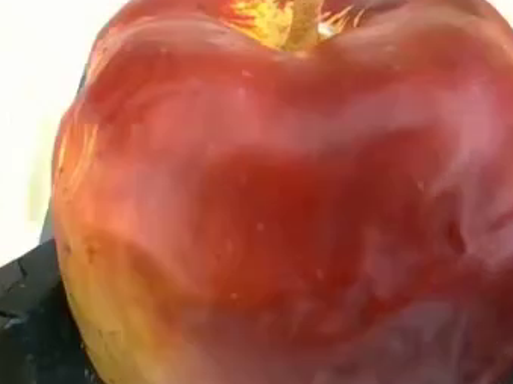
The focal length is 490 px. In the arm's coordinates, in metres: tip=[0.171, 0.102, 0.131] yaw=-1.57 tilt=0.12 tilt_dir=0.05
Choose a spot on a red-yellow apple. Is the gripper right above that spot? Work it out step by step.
Red-yellow apple: at (309, 191)
Going straight down, the gripper lands at: (297, 216)
Offset right in the image ≈ -0.002 m
Offset up in the image ≈ 0.022 m
Image right, in the arm's axes = (cos(yaw), sin(yaw)) = (cos(-1.57), sin(-1.57)) = (0.001, -1.000)
Image up, in the arm's axes = (-sin(yaw), cos(yaw)) = (1.000, 0.001)
Move = offset right · image right + offset up · image up = -0.002 · (0.001, -1.000) + 0.022 · (1.000, 0.001) = (0.022, 0.002) m
Target = tip + move = (0.171, 0.102) + (0.022, 0.002) = (0.193, 0.104) m
Distance to move = √(0.022² + 0.002²) = 0.022 m
Lined up (within 0.02 m)? 0.022 ≥ 0.02, so no
